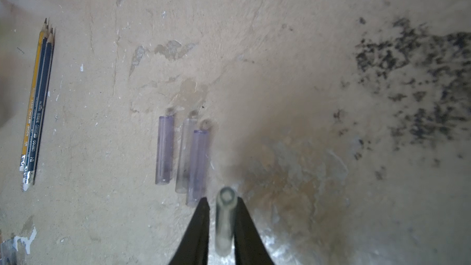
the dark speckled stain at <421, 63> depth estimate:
8.2 cm.
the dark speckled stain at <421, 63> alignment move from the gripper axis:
9.4 cm to the right; 6.9 cm up.
